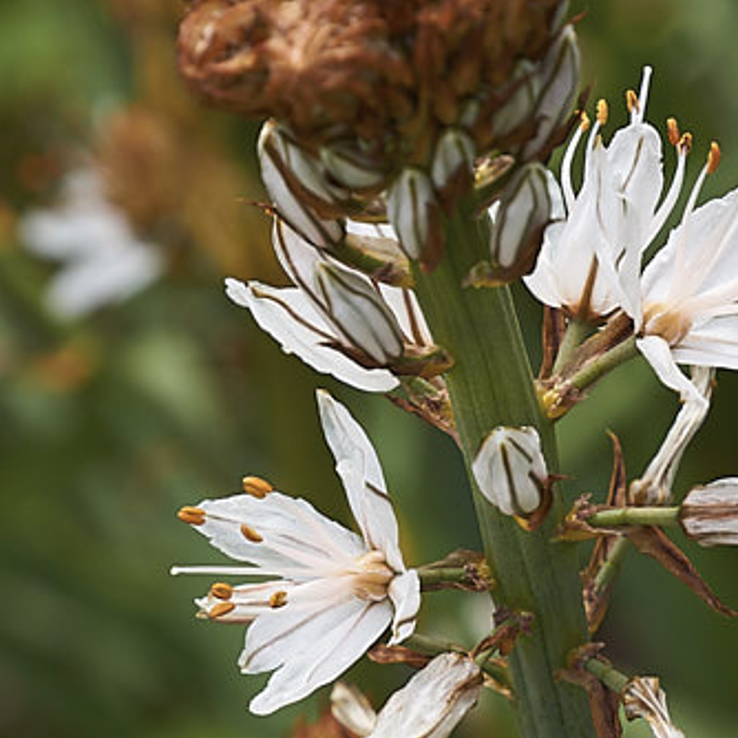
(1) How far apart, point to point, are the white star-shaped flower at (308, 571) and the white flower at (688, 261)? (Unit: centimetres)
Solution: 5.8
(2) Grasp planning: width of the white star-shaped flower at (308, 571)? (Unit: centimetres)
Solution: 3.6
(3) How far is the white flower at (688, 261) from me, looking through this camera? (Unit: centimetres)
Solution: 34.5
